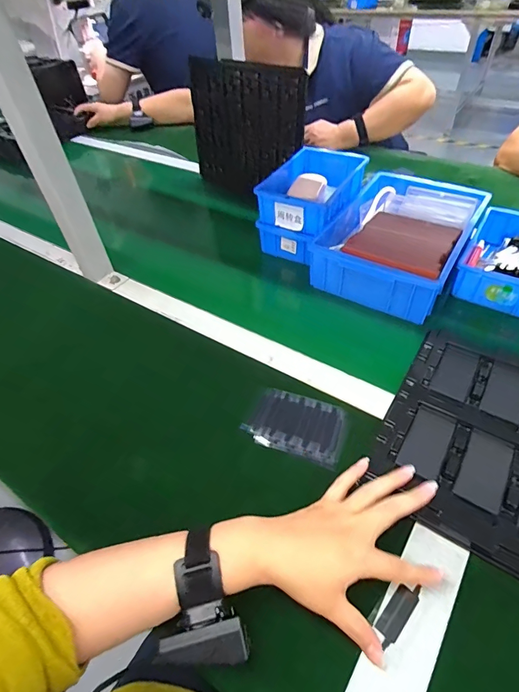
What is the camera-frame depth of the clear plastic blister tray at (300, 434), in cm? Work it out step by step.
Edges: (251, 412), (343, 444)
Real span across the view: about 12.0 cm
Span in the image = sqrt((343 - 251)^2 + (444 - 412)^2) = 97 px
Focal length: about 380 px
Depth = focal length * real span / span in the image = 380 * 12.0 / 97 = 47.0 cm
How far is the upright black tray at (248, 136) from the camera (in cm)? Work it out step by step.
Edges: (247, 62), (247, 198)
Real span across the view: about 29.4 cm
Span in the image = 198 - 62 = 136 px
Depth = focal length * real span / span in the image = 380 * 29.4 / 136 = 82.1 cm
